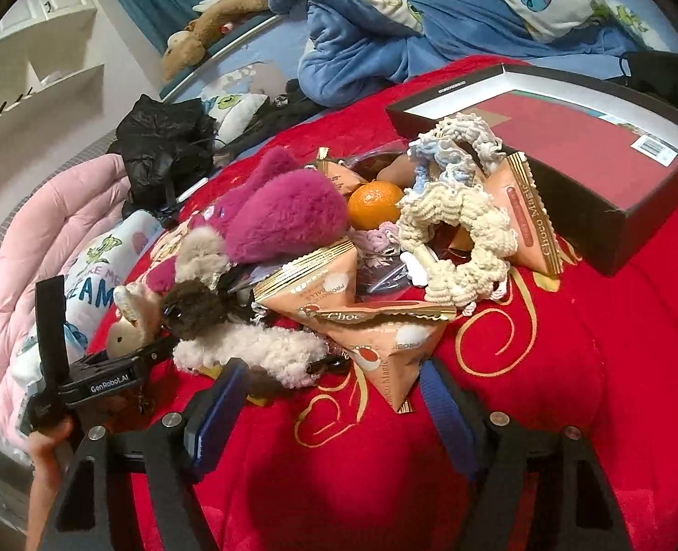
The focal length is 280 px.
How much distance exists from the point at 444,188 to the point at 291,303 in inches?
3.78

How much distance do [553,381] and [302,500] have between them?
114mm

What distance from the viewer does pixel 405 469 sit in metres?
0.089

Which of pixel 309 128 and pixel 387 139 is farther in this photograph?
pixel 309 128

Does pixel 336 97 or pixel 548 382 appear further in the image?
pixel 336 97

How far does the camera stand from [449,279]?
0.395 feet

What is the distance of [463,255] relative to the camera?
135mm

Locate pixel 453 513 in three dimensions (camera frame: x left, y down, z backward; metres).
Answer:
(-0.041, 0.082, -0.066)

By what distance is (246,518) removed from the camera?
0.299 ft

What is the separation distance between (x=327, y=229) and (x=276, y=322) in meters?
0.059

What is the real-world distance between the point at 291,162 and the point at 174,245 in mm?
347

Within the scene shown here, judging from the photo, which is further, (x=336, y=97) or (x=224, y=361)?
(x=336, y=97)

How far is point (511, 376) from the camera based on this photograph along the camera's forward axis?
0.089m

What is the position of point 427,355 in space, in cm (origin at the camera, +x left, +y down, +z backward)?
(-3.5, 3.1, -10.5)

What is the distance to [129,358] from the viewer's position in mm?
167

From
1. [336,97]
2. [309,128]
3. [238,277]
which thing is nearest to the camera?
[238,277]

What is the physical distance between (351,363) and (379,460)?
0.054 m

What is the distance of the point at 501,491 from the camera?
0.040 m

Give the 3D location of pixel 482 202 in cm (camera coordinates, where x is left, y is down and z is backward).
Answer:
(-6.4, -3.3, -11.1)

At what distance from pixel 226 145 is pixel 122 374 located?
107.6 centimetres

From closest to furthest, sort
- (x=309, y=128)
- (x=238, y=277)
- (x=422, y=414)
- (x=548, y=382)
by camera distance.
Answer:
1. (x=548, y=382)
2. (x=422, y=414)
3. (x=238, y=277)
4. (x=309, y=128)

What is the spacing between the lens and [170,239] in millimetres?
518

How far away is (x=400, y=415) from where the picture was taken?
0.108 metres
